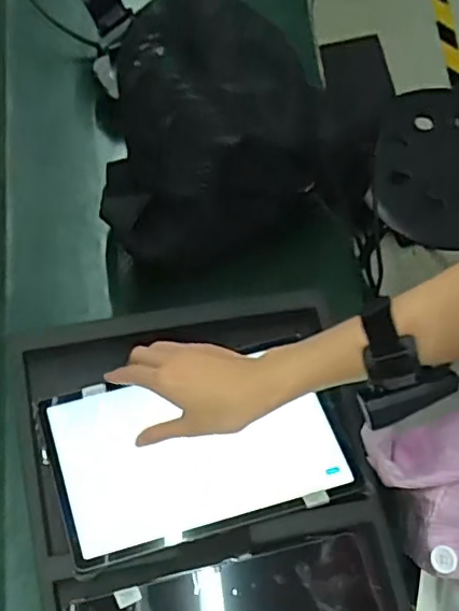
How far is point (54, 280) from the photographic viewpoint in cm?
61.8

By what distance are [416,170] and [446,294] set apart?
72.3 centimetres

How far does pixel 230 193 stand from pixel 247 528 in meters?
0.283

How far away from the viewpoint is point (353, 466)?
0.525 m

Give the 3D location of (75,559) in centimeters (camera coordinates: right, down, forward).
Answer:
(-12.4, 20.3, 45.6)

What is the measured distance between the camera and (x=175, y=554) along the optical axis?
1.547ft

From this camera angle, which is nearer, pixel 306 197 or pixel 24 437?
pixel 24 437

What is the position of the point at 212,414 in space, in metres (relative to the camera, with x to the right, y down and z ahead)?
(-0.014, 0.089, 0.484)

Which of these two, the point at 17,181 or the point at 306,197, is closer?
the point at 306,197

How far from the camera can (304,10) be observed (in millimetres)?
949

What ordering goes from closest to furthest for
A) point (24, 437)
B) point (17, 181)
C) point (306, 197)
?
point (24, 437) < point (306, 197) < point (17, 181)

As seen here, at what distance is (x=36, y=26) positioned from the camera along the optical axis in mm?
799

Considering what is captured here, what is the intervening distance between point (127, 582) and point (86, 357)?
0.209 m

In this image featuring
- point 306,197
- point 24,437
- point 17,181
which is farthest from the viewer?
point 17,181

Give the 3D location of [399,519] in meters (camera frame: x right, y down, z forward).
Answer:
(0.161, 0.203, 0.563)

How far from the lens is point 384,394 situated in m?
0.476

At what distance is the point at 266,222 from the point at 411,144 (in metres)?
0.625

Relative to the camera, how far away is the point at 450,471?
1.374 ft

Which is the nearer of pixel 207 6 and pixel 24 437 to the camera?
pixel 24 437

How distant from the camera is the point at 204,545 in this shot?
477 mm

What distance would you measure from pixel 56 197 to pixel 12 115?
0.475 feet

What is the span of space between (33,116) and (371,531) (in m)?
0.577

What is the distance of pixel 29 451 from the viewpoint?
0.525 m
